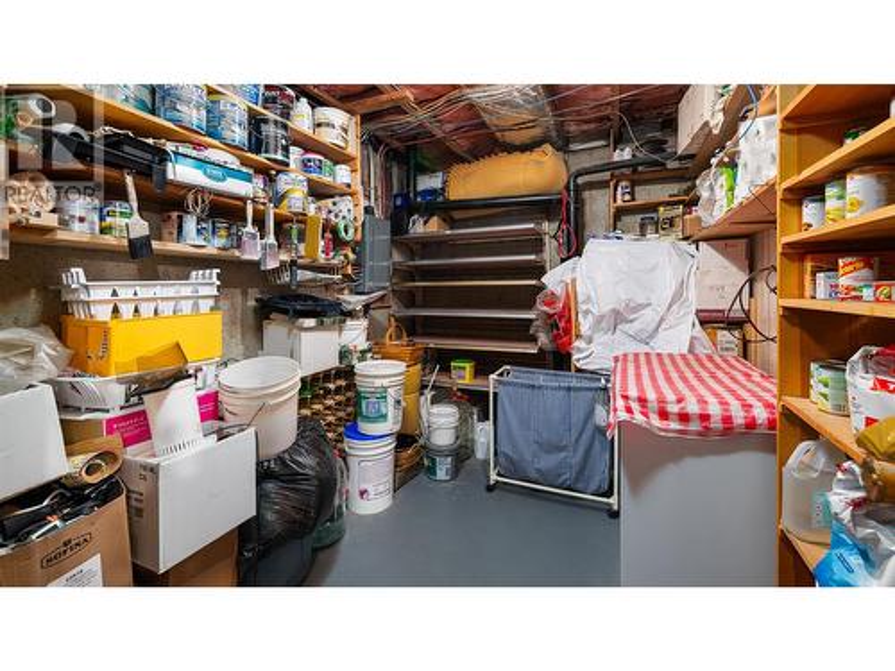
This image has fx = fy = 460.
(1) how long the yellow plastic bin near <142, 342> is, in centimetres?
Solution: 50.6 centimetres
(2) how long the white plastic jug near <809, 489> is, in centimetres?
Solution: 26.6 centimetres
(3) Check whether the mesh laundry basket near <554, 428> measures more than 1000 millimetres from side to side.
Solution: nope
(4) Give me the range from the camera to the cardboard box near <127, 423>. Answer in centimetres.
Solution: 146.1 centimetres
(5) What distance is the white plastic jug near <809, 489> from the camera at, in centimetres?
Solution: 123.5 centimetres
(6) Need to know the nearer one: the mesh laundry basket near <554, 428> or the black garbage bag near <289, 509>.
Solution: the black garbage bag
